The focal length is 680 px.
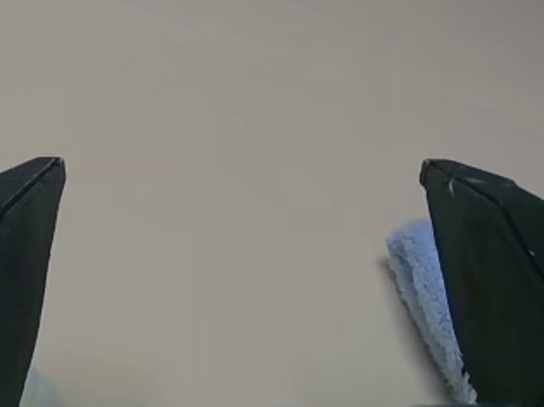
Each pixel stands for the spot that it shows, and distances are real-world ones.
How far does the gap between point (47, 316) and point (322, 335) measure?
0.089 meters

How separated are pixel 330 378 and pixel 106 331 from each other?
70 millimetres

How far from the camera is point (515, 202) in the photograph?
0.107 meters

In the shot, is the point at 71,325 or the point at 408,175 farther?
the point at 408,175

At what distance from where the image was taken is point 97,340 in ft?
0.656

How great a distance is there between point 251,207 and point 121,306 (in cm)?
8.2

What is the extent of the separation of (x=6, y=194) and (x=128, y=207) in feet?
0.507

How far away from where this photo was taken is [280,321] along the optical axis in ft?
0.764

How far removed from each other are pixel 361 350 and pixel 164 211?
8.5 centimetres

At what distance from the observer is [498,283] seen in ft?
0.343

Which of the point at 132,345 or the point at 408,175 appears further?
the point at 408,175

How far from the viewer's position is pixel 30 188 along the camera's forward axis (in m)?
0.106

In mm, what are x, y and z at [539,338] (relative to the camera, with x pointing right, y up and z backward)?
(33, -17, -95)

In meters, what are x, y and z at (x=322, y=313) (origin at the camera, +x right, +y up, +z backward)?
(0.016, -0.037, -0.243)

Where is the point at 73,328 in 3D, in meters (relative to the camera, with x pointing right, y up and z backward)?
(-0.058, -0.037, -0.200)

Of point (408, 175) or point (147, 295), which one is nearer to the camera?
point (147, 295)

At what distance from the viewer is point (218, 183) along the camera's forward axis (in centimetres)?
28.7

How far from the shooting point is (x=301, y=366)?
220mm

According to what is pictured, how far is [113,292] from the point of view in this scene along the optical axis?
0.217m

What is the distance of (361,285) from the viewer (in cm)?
26.2

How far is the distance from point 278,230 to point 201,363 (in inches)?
3.12
